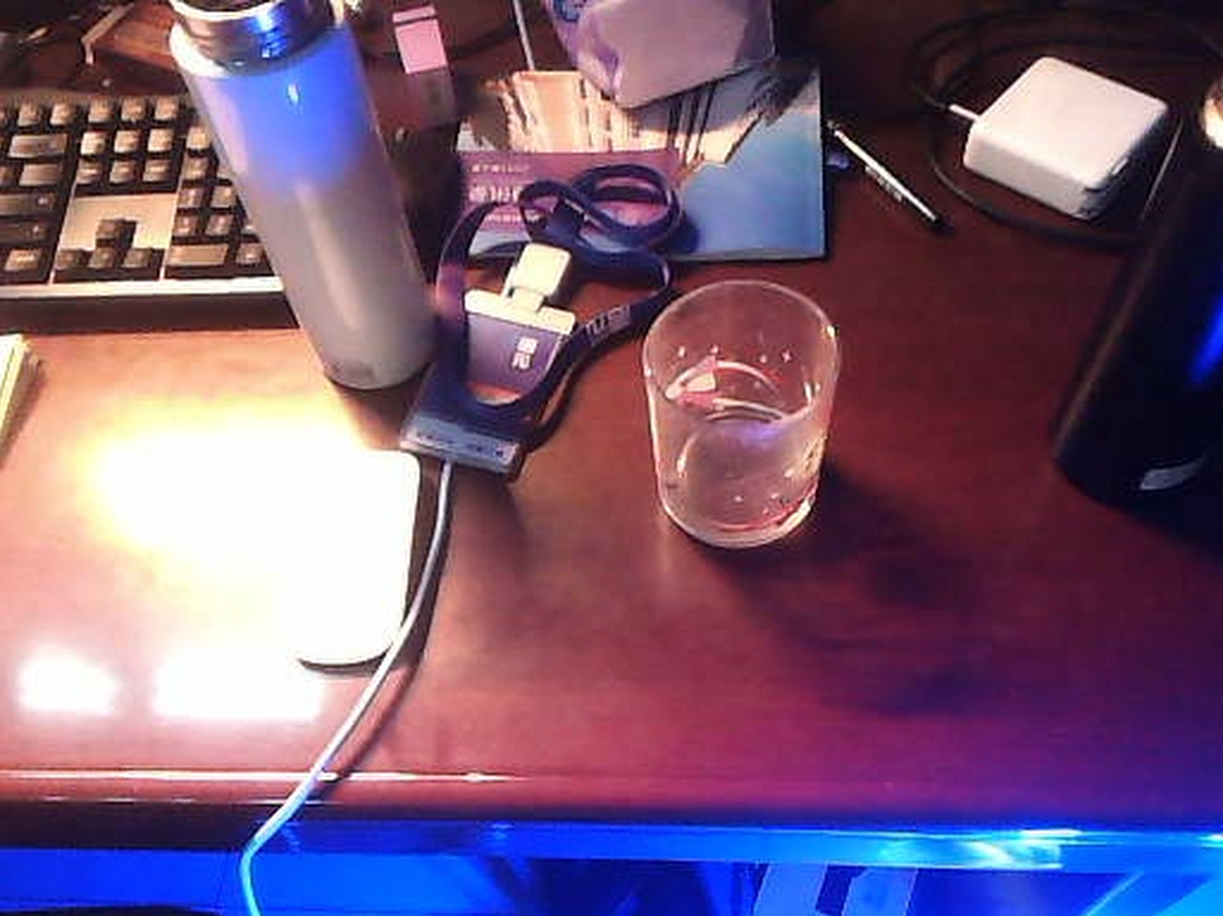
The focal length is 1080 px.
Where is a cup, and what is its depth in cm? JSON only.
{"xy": [740, 359], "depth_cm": 47.2}
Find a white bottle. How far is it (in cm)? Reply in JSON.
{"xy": [272, 72], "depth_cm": 40.9}
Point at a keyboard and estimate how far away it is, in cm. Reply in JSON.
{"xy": [20, 196], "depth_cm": 60.0}
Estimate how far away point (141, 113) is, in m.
0.613
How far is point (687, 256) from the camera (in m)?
0.583
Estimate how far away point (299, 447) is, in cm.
53.9
